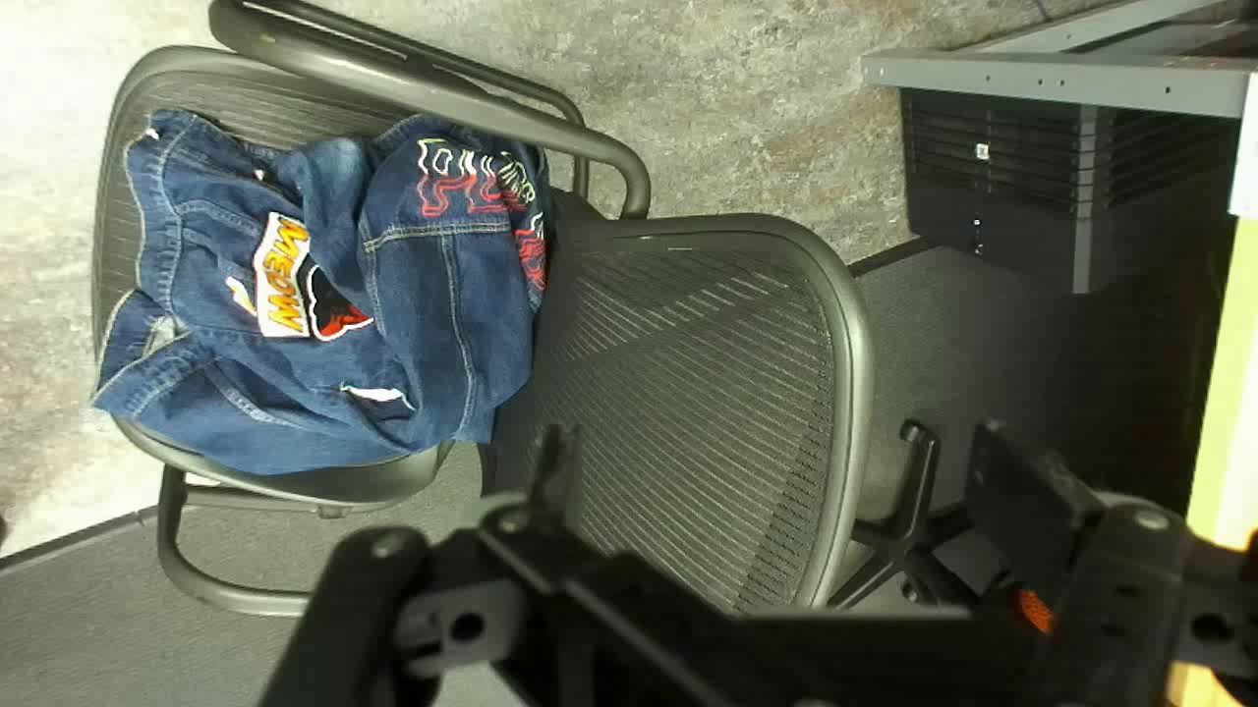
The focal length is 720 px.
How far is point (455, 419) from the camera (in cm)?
76.8
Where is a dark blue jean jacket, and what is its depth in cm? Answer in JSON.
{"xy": [316, 347], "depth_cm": 72.6}
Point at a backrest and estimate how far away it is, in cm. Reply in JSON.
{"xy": [701, 356], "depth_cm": 59.0}
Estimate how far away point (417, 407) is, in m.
0.732
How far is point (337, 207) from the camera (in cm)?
72.9
